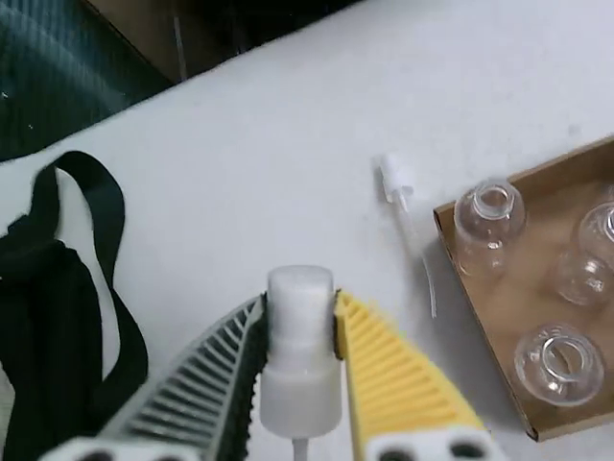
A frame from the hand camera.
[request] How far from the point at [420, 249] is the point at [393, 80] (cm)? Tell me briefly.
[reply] About 18cm.
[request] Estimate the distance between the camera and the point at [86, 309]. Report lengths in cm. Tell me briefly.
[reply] Around 43cm.
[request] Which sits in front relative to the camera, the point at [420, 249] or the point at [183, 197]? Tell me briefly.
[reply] The point at [420, 249], by the look of it.
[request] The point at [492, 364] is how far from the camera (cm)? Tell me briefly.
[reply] Estimated at 32cm.
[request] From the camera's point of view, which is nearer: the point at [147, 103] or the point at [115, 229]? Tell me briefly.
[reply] The point at [115, 229] is nearer the lens.
